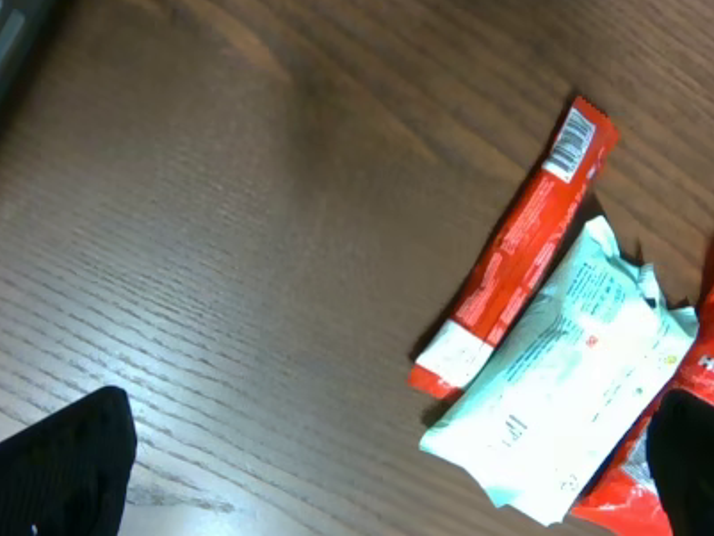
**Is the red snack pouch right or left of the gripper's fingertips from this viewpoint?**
Right

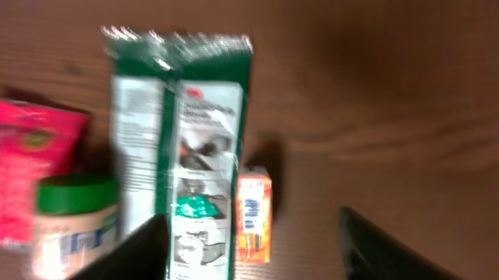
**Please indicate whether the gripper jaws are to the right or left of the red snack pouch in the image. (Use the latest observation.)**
Right

